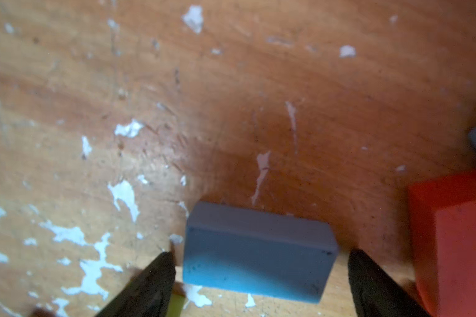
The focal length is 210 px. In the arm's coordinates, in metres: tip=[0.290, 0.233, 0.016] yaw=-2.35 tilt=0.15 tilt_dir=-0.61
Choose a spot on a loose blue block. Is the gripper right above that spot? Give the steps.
Loose blue block: pixel (257, 253)
Spot straight below the gripper: (264, 262)
Error right in the picture ≈ -0.002 m
Error up in the picture ≈ 0.016 m
Picture right, in the arm's axes = (cos(yaw), sin(yaw)) = (cos(-2.35), sin(-2.35)) = (-0.703, -0.711)
Picture up, in the arm's axes = (-sin(yaw), cos(yaw)) = (0.711, -0.703)
Move = error right * picture right + error up * picture up = -0.002 * (-0.703, -0.711) + 0.016 * (0.711, -0.703) = (0.013, -0.010) m
Goal = tip + move = (0.290, 0.233) + (0.013, -0.010) = (0.303, 0.223) m
Distance to move = sqrt(0.013^2 + (-0.010)^2) = 0.016 m
Lined up (within 0.02 m)? 0.016 < 0.02, so yes
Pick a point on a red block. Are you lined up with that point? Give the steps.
Red block: pixel (464, 246)
Spot straight below the gripper: (264, 262)
Error right in the picture ≈ 0.072 m
Error up in the picture ≈ 0.022 m
Picture right, in the arm's axes = (cos(yaw), sin(yaw)) = (cos(-2.35), sin(-2.35)) = (-0.703, -0.711)
Picture up, in the arm's axes = (-sin(yaw), cos(yaw)) = (0.711, -0.703)
Move = error right * picture right + error up * picture up = 0.072 * (-0.703, -0.711) + 0.022 * (0.711, -0.703) = (-0.035, -0.067) m
Goal = tip + move = (0.290, 0.233) + (-0.035, -0.067) = (0.255, 0.166) m
Distance to move = sqrt((-0.035)^2 + (-0.067)^2) = 0.076 m
Lined up (within 0.02 m)? 0.076 >= 0.02, so no
